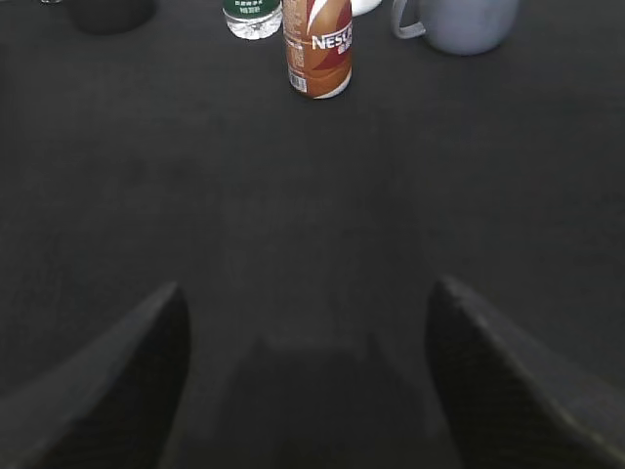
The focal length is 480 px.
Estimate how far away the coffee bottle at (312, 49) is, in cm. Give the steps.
Real size ≈ 5.1 cm
Opposite edges: (285, 49), (350, 49)
Apparent size = 350 − 285 = 65 px
Depth = focal length × real size ÷ apparent size = 480 × 5.1 ÷ 65 = 37.7 cm
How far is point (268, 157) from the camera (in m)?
0.359
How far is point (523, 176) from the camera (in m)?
0.332
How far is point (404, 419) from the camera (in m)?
0.243
